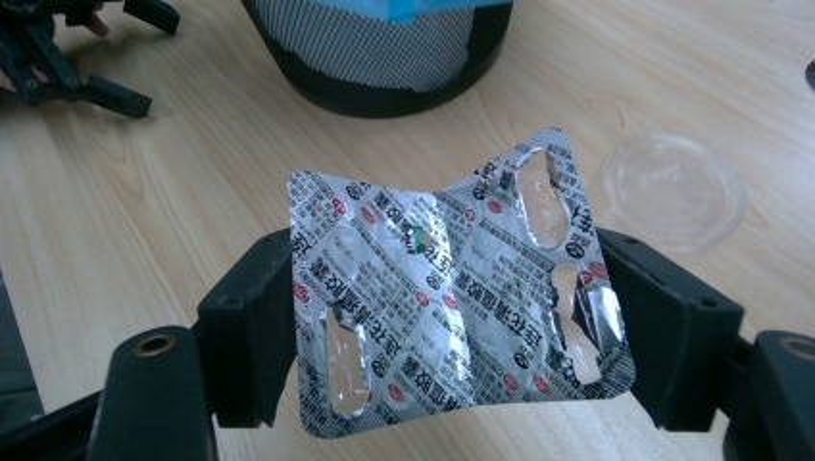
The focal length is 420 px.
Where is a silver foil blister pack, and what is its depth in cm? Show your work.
Position in the image: (431, 337)
Opposite edges: (295, 304), (603, 259)
Apparent size = sqrt((603 - 295)**2 + (304 - 259)**2) = 311 px
Physical size ~ 6.1 cm
Depth = focal length * physical size / apparent size = 420 * 6.1 / 311 = 8.2 cm
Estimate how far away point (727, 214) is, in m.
0.242
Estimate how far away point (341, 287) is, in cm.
8.1
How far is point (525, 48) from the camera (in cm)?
31.7
